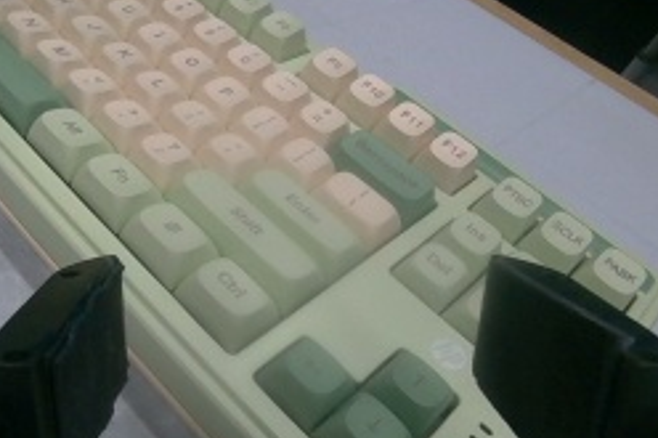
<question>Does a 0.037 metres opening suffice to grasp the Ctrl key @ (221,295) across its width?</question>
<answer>yes</answer>
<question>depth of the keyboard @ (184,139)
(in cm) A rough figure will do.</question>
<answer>Looking through the camera, the keyboard @ (184,139) is about 18 centimetres away.</answer>
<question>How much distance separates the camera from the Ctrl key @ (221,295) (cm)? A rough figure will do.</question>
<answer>Relative to the camera, the Ctrl key @ (221,295) sits at a depth of 14 centimetres.</answer>
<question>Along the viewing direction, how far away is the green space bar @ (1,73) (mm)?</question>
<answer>In camera coordinates, the green space bar @ (1,73) has a depth of 179 millimetres.</answer>
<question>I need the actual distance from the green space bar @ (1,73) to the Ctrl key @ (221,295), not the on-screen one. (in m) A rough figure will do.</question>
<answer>The 3D distance between the green space bar @ (1,73) and the Ctrl key @ (221,295) comes to 0.10 metres.</answer>
